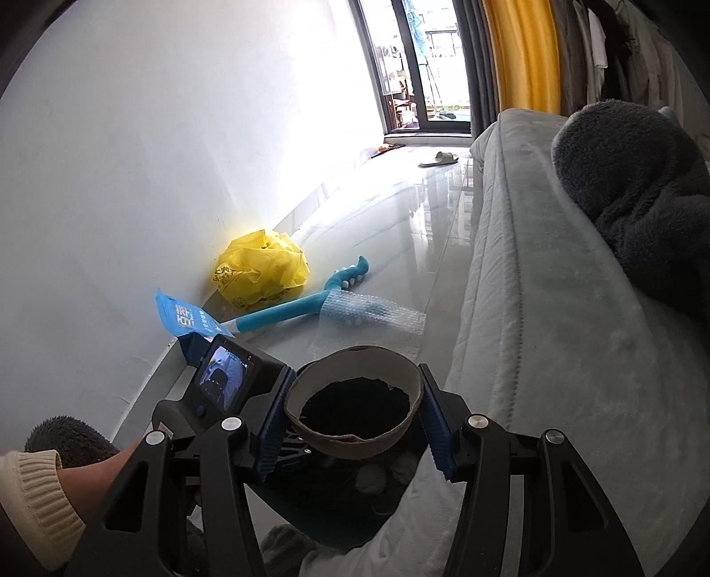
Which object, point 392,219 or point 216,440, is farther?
point 392,219

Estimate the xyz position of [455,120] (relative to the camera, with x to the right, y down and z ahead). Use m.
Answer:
(0.771, -1.372, 1.665)

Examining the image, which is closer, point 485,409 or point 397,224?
point 485,409

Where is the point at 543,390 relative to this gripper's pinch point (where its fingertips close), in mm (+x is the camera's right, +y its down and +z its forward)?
(119, 22, 8)

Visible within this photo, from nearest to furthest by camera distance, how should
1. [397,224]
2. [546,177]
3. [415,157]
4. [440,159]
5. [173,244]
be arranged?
1. [546,177]
2. [173,244]
3. [397,224]
4. [440,159]
5. [415,157]

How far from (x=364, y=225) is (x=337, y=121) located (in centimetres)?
77.0

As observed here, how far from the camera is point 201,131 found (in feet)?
2.27

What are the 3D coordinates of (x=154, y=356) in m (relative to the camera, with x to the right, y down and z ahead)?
(-0.674, 0.192, 0.715)

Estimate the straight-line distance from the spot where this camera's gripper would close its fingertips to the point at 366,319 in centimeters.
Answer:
61.9

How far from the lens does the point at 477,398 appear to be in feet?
0.57

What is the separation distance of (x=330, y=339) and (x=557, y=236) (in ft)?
2.07

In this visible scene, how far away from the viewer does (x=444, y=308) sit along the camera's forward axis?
0.74 meters

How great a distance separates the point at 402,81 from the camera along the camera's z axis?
161.6cm

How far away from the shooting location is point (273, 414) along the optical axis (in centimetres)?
8.4

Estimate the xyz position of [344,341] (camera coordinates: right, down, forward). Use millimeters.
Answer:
(-30, 115, 742)

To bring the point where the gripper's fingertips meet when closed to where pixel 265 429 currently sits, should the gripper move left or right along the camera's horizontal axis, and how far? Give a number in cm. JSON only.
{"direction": "left", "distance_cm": 2.9}

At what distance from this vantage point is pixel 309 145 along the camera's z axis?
3.938ft

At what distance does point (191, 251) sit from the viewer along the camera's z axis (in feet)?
2.61

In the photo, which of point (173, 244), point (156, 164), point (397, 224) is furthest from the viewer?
point (397, 224)

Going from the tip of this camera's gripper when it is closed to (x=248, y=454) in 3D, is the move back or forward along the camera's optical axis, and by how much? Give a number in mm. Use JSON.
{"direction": "back", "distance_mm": 65}

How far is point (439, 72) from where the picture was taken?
1.42 m

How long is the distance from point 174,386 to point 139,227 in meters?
0.55

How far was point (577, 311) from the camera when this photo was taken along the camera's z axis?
0.535 feet

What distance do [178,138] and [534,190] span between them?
95.7cm

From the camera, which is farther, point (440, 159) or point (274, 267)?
point (440, 159)

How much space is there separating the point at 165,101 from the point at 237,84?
0.32m

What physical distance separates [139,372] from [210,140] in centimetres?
82.3
